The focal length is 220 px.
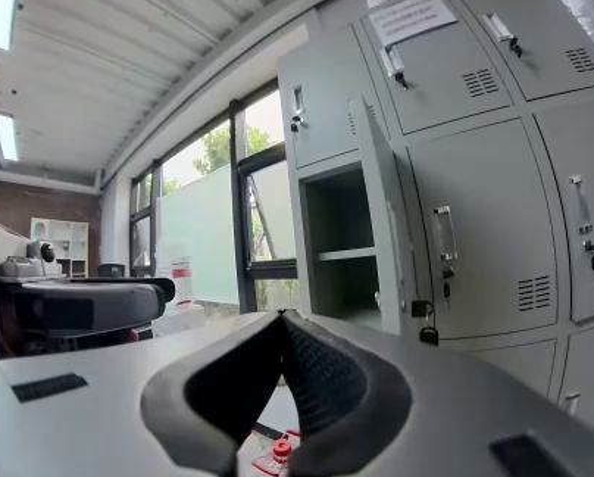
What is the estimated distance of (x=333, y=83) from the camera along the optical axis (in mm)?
527

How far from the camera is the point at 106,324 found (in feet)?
0.36

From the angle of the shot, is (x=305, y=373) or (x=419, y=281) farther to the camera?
(x=419, y=281)

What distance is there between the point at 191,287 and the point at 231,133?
1271 millimetres

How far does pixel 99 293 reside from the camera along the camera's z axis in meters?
0.11

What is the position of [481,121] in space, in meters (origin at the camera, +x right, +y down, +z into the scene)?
(0.393, -0.227, 0.349)

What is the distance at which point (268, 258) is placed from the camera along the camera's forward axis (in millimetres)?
1825

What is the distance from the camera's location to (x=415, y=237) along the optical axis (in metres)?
0.45

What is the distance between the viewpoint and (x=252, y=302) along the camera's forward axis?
1661mm

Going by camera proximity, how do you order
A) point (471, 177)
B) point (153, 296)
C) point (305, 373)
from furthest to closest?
point (471, 177) → point (153, 296) → point (305, 373)

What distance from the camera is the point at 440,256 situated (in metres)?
0.42

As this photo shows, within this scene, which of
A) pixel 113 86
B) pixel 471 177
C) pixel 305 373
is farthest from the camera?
pixel 113 86

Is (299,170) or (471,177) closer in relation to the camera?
(471,177)

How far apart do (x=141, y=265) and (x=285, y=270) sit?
2.44 meters

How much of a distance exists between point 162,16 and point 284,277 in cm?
206.9

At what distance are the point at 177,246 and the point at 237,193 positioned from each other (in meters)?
0.59

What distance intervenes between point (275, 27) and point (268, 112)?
2.216ft

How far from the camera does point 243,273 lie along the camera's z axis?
1.63 m

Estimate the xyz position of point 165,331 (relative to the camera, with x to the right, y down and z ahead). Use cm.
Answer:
(-79.6, 60.2, 123.3)

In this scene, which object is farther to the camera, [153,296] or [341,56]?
[341,56]

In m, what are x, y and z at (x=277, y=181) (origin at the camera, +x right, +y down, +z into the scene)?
(-0.150, -0.426, 1.634)

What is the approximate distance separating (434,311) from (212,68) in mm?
2027

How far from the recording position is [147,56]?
1.24 meters
